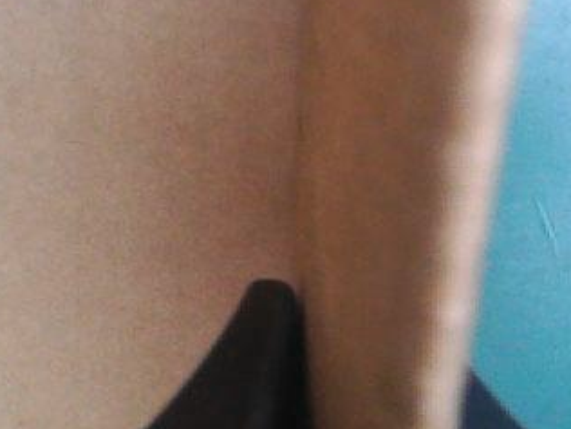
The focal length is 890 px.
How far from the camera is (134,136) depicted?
6.29 inches

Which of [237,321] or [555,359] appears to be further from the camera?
[555,359]

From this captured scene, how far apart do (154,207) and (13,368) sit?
0.141ft

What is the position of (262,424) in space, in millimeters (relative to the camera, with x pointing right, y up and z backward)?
(-2, -19, -87)

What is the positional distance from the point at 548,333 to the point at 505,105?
0.046 meters

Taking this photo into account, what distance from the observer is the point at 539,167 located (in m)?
0.158

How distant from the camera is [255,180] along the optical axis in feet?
0.530

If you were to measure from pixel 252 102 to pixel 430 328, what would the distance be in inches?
2.51

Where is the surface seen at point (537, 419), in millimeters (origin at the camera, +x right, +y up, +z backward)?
(49, -39, -176)

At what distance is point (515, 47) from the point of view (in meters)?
0.149

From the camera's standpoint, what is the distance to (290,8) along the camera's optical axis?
15.0cm

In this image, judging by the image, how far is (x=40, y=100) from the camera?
158mm

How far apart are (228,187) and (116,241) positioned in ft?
0.077

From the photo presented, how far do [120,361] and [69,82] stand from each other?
2.15 inches

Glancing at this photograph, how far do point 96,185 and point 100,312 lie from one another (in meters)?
0.025

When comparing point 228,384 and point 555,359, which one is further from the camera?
point 555,359

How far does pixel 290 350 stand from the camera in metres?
0.105

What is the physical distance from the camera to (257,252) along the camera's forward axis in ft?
0.546

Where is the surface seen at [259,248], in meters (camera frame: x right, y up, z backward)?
(-0.005, -0.006, -0.166)

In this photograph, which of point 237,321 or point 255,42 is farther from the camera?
point 255,42

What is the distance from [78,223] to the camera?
16.6cm
